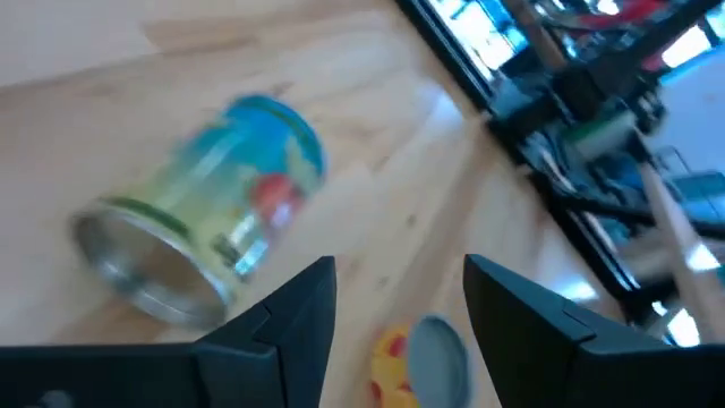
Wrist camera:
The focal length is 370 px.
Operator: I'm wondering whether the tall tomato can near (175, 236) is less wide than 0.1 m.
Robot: Yes
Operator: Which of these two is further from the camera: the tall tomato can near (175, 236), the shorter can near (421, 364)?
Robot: Of the tall tomato can near (175, 236) and the shorter can near (421, 364), the more distant from the viewpoint is the shorter can.
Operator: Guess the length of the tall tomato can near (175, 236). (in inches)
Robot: The estimated length of the tall tomato can near (175, 236) is 4.5 in.
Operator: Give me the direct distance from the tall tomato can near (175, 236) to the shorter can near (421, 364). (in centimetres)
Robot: The tall tomato can near (175, 236) and the shorter can near (421, 364) sit about 16.7 cm from each other.
